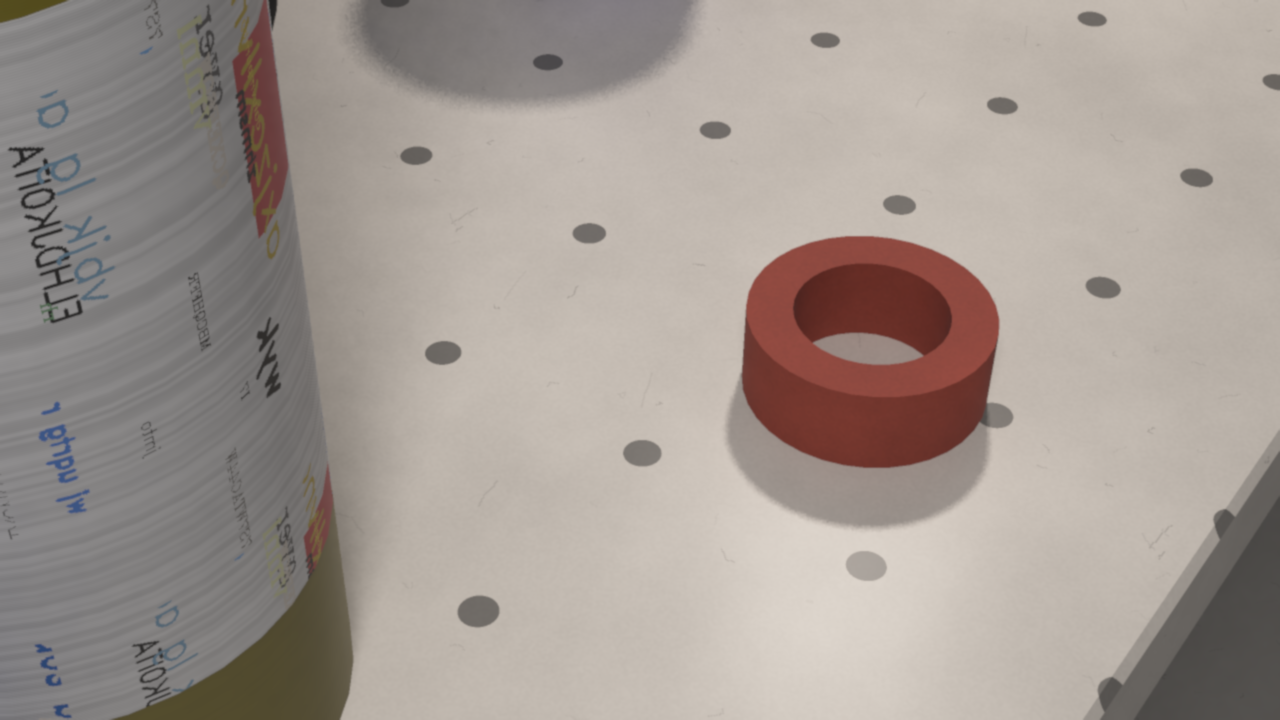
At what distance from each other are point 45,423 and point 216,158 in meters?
0.040

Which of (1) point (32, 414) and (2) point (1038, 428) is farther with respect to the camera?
(2) point (1038, 428)

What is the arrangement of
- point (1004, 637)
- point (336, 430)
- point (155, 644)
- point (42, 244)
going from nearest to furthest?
point (42, 244), point (155, 644), point (1004, 637), point (336, 430)

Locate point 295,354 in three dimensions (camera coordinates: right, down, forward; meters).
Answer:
(-0.050, -0.001, 0.279)

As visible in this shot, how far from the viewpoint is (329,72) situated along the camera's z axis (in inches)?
19.06

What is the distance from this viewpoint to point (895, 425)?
14.60 inches

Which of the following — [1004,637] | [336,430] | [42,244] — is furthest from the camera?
[336,430]

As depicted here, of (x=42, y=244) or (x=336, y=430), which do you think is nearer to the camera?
(x=42, y=244)

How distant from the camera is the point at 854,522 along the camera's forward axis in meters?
0.367

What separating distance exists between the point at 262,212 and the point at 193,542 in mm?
49

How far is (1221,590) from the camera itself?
1213mm

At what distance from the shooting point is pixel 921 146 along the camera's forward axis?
1.518ft

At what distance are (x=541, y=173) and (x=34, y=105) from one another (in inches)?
9.55

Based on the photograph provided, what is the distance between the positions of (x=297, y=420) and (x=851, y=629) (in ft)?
0.382

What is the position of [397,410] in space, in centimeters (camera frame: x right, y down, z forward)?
(-4.9, 1.0, 38.9)

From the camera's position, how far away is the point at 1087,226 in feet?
1.441

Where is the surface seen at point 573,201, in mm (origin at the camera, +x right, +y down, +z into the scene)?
(-15, -37, 444)

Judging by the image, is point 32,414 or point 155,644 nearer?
point 32,414

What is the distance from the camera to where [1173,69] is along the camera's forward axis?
1.608 ft

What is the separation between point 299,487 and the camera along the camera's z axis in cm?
28.9

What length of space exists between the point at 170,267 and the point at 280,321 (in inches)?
1.21

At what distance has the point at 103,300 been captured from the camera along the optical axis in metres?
0.235

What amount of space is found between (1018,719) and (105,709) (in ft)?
0.504
